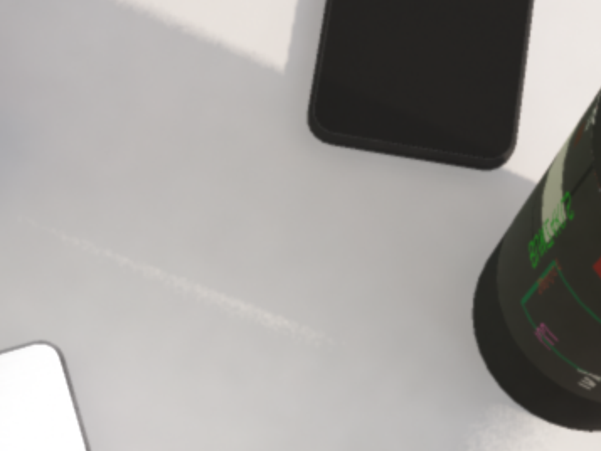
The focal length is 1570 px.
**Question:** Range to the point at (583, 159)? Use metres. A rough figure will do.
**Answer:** 0.39 m

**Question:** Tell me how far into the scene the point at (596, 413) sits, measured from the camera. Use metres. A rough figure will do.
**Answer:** 0.49 m

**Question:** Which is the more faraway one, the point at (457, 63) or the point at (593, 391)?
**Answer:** the point at (457, 63)

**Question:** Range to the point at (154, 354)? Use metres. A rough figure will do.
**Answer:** 0.51 m

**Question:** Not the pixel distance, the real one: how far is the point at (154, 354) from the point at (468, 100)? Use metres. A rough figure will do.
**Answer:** 0.14 m

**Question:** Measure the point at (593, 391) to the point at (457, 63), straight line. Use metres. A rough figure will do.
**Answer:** 0.13 m

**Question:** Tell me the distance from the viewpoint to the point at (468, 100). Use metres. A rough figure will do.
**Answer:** 0.54 m

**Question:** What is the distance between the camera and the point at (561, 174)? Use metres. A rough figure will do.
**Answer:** 0.42 m

